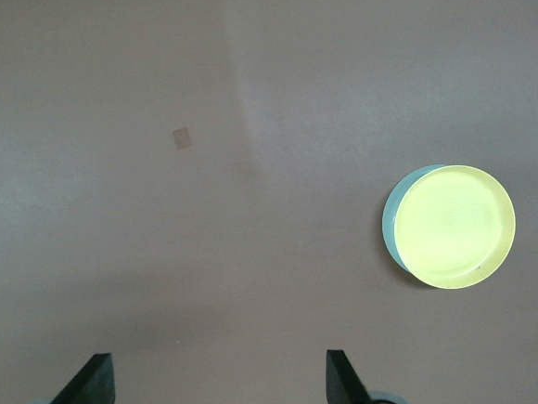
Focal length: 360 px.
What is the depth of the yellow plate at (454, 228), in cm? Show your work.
Real size ≈ 18.7 cm
Edges: (454, 165), (454, 288)
Size in pixels = 288 - 165 = 123 px
Depth = focal length × real size / size in pixels = 360 × 18.7 / 123 = 54.7 cm
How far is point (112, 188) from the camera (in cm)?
54.9
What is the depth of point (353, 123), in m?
0.550
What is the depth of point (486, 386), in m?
0.586
